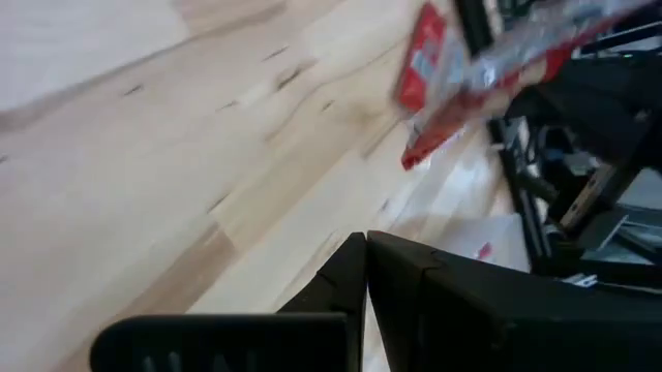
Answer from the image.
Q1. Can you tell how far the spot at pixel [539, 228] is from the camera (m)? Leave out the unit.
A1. 0.682

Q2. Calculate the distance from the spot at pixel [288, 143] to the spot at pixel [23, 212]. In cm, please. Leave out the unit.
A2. 16.7

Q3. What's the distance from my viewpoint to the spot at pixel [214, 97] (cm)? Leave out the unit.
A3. 22.6

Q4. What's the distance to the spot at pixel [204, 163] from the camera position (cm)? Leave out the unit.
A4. 21.5

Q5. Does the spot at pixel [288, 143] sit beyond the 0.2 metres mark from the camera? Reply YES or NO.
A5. YES

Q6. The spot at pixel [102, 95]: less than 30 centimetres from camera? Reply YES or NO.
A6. YES

